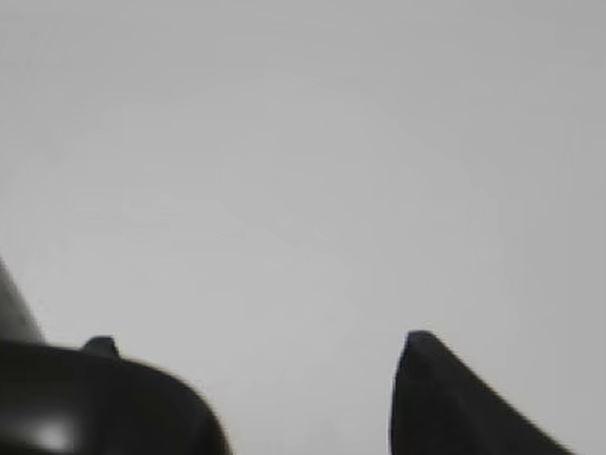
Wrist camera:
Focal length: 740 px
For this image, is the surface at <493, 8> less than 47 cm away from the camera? Yes.
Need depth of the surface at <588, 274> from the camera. 0.18 m.
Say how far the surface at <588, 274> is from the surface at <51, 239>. 0.13 m.
